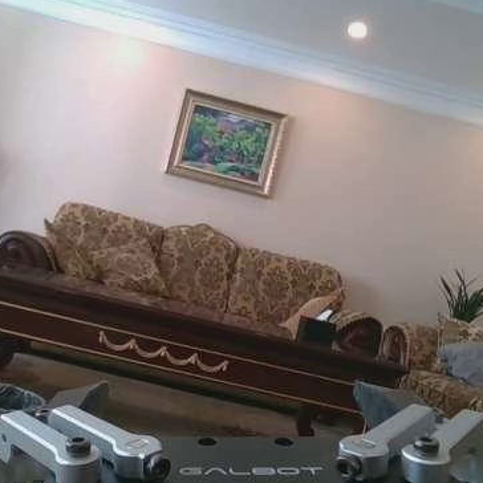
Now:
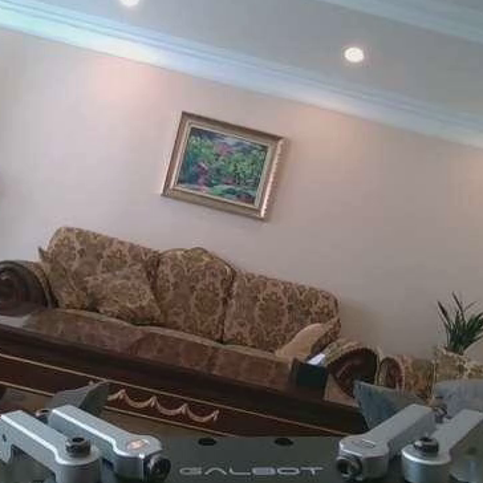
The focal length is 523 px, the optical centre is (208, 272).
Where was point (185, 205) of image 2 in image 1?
[188, 182]
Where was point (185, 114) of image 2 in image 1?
[189, 92]
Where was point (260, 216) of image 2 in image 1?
[264, 194]
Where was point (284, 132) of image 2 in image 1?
[287, 109]
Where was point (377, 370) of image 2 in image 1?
[381, 339]
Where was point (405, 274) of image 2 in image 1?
[408, 251]
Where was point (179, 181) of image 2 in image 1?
[183, 158]
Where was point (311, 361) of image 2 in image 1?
[319, 317]
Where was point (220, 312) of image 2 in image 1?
[225, 287]
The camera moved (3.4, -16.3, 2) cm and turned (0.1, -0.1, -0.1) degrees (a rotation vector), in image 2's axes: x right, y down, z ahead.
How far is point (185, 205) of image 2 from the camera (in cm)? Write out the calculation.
Same point in image 1: (188, 182)
Lens distortion: small
Corrected for the turn = (188, 182) rotated by (-0.1, 0.1, 0.1) degrees = (189, 183)
Shift in y = 183 - 205 = -22 px
Pixels from centre = 183 - 272 = -89 px
Depth = (focal length * move down - pixels from centre * move ahead) / shift = (523 * (-16.3) - (-89) * 2) / (-22) = (-8524.9 - (-178)) / (-22) = -8346.9 / (-22) = 379.4 cm
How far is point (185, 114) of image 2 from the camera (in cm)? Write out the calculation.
Same point in image 1: (189, 92)
Lens distortion: small
Corrected for the turn = (189, 92) rotated by (-0.1, 0.1, 0.1) degrees = (190, 93)
Shift in y = 93 - 114 = -21 px
Pixels from centre = 93 - 272 = -179 px
Depth = (focal length * move down - pixels from centre * move ahead) / shift = (523 * (-16.3) - (-179) * 2) / (-21) = (-8524.9 - (-358)) / (-21) = -8166.9 / (-21) = 388.9 cm
